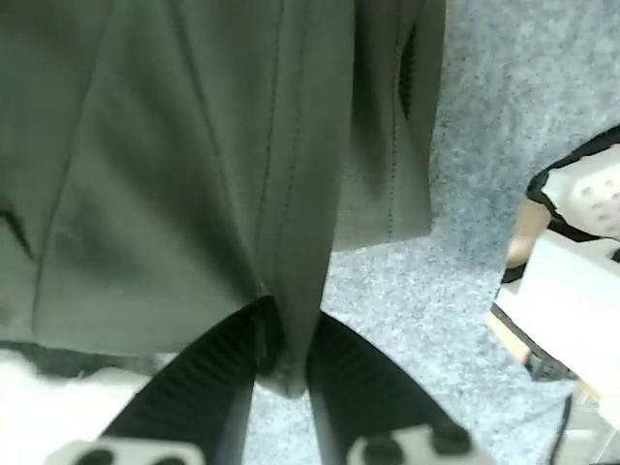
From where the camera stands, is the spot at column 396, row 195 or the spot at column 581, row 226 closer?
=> the spot at column 396, row 195
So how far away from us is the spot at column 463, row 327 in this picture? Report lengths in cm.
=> 21cm
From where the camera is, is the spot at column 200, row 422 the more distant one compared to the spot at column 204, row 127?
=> no
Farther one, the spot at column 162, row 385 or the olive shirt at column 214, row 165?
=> the olive shirt at column 214, row 165
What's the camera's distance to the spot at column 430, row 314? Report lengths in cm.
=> 20cm
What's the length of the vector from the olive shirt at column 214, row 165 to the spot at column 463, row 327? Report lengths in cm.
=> 14cm
